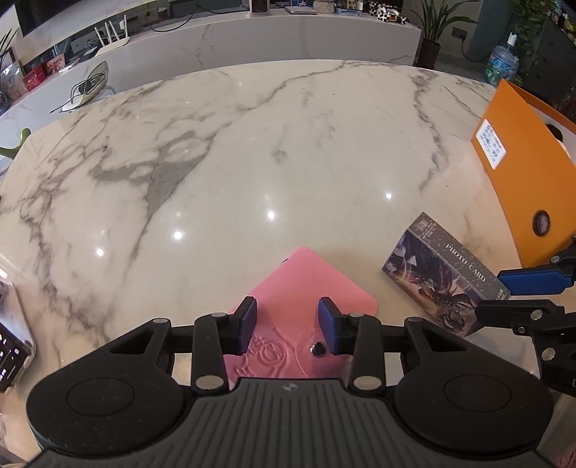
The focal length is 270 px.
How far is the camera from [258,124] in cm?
30.2

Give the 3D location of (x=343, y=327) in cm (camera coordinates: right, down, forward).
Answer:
(2.2, 3.5, 10.4)

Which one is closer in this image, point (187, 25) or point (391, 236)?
point (391, 236)

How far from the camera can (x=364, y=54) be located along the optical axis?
128.2cm

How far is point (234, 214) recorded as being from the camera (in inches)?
9.14

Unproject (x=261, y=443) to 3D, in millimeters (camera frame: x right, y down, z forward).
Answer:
(-6, 40, 41)

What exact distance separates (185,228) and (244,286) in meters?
0.077

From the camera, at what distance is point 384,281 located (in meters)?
0.201

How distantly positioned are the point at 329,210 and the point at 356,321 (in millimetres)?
147

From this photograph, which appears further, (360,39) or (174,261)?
(360,39)

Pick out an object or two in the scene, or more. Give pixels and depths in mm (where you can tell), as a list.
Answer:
- pink case (306, 285): 152 mm
- photo card box (444, 273): 146 mm
- marble table (252, 150): 276 mm
- orange container (522, 179)

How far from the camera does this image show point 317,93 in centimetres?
34.7

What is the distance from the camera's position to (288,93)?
344 mm

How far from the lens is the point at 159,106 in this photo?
1.099 feet

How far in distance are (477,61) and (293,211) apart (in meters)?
2.650

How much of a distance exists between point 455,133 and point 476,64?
2.345 m

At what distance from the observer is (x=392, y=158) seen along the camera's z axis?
0.908ft

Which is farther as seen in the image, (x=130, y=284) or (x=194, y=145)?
(x=194, y=145)
